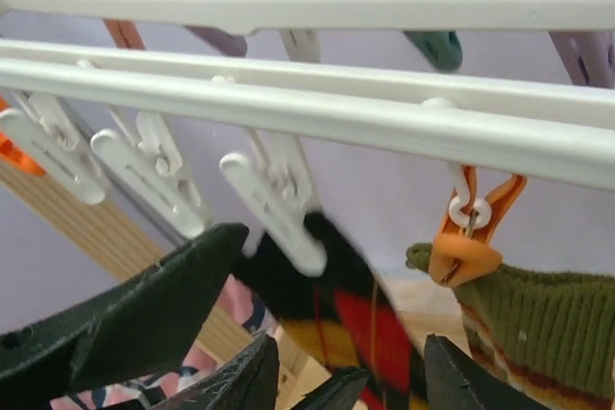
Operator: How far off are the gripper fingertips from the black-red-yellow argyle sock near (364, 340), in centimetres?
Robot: 5.2 centimetres
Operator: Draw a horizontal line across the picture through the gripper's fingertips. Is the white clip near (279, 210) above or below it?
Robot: above
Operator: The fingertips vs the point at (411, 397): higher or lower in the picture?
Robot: higher
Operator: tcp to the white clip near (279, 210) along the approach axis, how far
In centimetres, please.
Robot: 4.6 centimetres
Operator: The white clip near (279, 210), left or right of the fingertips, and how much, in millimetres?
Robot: 27 millimetres left
